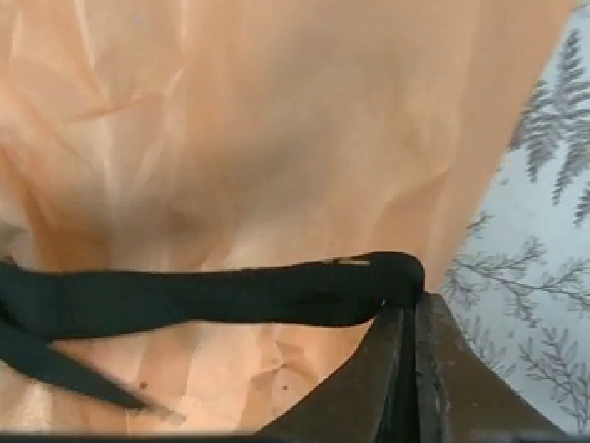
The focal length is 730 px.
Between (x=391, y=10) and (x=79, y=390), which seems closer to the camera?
(x=391, y=10)

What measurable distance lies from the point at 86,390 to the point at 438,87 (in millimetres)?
135

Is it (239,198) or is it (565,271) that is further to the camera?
(565,271)

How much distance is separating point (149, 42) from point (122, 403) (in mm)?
107

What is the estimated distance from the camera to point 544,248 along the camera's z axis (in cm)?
27.4

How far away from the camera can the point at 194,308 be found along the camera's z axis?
0.705ft

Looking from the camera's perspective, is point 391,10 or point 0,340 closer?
point 391,10

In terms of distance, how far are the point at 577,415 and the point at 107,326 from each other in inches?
7.13

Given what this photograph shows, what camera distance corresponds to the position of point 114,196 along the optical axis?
0.731 feet

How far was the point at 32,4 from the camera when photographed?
21.3cm

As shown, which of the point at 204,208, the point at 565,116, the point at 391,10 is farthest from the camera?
the point at 565,116

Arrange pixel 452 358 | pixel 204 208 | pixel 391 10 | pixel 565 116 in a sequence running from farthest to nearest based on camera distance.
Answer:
pixel 565 116, pixel 204 208, pixel 391 10, pixel 452 358

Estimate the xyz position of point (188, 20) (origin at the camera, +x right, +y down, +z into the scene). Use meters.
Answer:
(-0.029, -0.057, 0.214)

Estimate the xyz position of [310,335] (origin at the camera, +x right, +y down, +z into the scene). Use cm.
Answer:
(0.5, 3.4, 22.1)

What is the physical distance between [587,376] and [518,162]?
9.1 centimetres

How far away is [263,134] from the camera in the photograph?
20.9cm

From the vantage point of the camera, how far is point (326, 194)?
21.1 cm

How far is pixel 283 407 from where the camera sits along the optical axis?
0.224 metres

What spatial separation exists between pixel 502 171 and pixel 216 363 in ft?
0.425

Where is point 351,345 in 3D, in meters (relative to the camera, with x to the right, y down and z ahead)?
(0.018, 0.037, 0.217)

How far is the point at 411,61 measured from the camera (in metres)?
0.199

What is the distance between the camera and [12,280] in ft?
0.709

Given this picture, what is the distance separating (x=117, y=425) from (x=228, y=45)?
0.393ft
